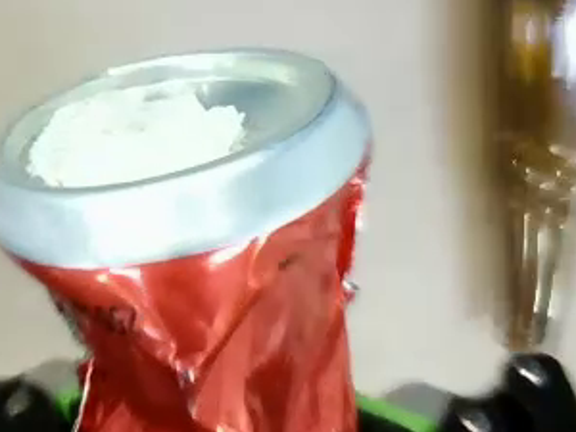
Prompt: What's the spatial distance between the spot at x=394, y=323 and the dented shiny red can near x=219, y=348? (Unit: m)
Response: Around 0.229m, point to point.

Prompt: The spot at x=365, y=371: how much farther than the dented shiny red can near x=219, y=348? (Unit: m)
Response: The gap is 0.220m.

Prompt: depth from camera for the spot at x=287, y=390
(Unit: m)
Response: Around 0.096m.

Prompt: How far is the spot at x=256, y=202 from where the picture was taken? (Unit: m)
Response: Looks like 0.087m.

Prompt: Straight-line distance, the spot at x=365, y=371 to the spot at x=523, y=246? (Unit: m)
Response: Somewhere around 0.091m.

